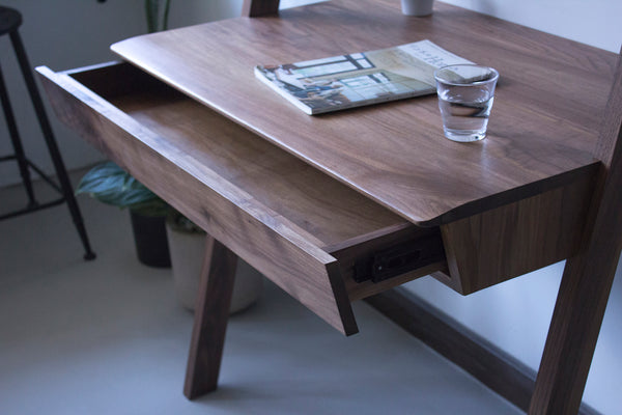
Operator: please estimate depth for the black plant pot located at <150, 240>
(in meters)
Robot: 2.615m
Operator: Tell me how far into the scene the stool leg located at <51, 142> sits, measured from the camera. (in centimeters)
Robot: 257.3cm
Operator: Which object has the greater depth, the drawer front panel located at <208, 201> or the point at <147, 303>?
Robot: the point at <147, 303>
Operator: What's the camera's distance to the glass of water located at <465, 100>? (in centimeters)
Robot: 152.5cm
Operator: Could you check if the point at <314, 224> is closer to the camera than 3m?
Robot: yes
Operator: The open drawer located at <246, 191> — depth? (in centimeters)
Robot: 168.1cm
